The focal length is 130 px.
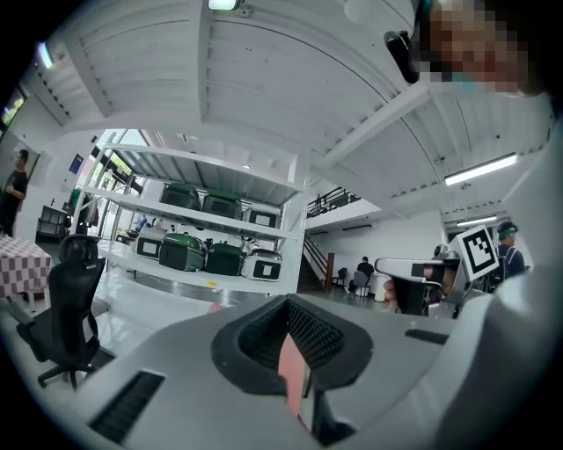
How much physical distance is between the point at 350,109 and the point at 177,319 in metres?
2.671

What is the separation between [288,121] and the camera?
58.35 inches

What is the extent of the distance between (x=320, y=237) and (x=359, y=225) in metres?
2.008

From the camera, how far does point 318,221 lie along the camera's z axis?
506.7 centimetres

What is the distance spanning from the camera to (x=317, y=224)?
5.158m

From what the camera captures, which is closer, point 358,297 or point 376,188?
point 376,188

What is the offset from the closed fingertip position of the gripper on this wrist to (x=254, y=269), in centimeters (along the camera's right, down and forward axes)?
(-24.4, 28.7, 90.8)

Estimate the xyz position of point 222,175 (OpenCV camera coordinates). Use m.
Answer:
(-0.560, -0.464, 1.090)

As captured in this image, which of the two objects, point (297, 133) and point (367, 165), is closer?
point (297, 133)

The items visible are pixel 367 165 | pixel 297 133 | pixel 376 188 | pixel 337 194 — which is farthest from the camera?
pixel 337 194

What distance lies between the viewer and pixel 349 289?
3.792m

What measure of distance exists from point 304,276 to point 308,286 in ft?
1.501

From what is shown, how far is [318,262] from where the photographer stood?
207.34 inches

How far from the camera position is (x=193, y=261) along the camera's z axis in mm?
838

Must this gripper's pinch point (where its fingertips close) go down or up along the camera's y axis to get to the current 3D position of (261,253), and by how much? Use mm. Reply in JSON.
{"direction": "down", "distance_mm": 171}

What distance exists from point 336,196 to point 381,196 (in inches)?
91.37

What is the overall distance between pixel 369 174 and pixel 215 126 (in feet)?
8.780

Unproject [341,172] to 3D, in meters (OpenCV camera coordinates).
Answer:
(1.017, -0.962, 2.158)

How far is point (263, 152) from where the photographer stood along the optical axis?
70.07 inches

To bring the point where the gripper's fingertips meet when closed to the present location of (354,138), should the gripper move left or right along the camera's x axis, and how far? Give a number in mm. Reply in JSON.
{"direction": "right", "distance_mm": 867}

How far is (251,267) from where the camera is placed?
3.351 ft

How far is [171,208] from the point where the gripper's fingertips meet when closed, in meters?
0.982

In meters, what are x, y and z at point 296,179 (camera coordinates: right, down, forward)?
(0.153, -0.619, 1.684)

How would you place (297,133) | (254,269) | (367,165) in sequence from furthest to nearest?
1. (367,165)
2. (297,133)
3. (254,269)

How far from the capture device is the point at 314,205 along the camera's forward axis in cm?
566.4

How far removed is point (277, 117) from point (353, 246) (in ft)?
15.380

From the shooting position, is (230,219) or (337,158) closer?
(230,219)
